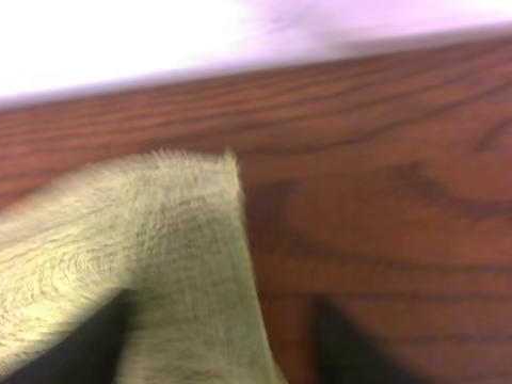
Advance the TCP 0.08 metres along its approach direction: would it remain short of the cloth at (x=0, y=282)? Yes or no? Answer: No
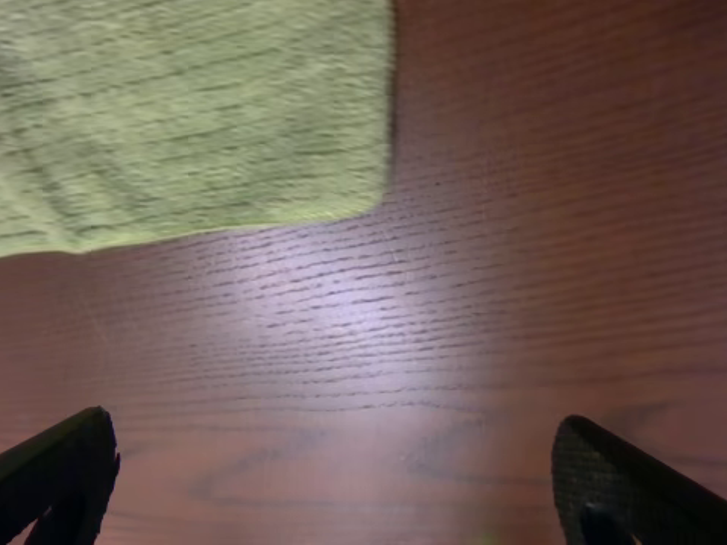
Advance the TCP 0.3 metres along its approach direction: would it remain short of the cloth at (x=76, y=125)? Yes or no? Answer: No
